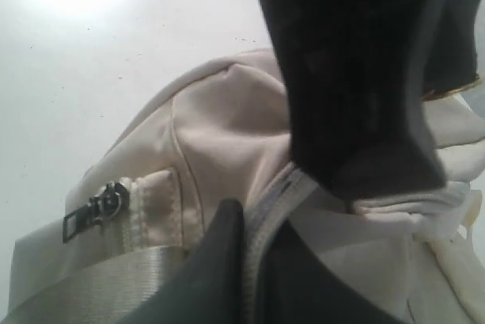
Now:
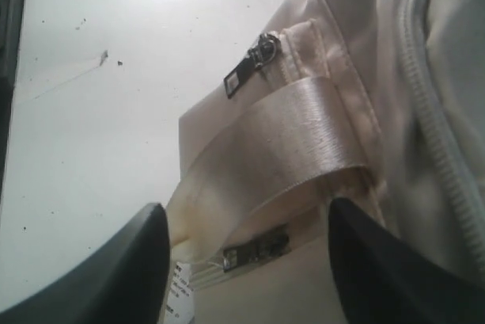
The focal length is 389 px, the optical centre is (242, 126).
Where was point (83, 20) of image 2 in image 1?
out of view
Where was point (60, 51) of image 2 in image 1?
out of view
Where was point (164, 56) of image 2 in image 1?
[51, 112]
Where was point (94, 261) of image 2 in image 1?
on the gripper
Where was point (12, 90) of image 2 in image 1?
out of view
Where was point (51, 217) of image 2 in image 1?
out of view
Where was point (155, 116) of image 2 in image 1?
[28, 178]
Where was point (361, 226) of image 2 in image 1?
on the gripper
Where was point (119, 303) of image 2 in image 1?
on the gripper
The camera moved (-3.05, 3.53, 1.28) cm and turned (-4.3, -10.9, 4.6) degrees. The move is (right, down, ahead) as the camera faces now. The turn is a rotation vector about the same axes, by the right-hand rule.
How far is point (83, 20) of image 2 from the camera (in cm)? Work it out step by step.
Same point in image 1: out of view, so can't triangulate
Depth by eye ≈ 36.8 cm
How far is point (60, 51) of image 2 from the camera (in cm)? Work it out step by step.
Same point in image 1: out of view, so can't triangulate
Depth by eye ≈ 34.5 cm
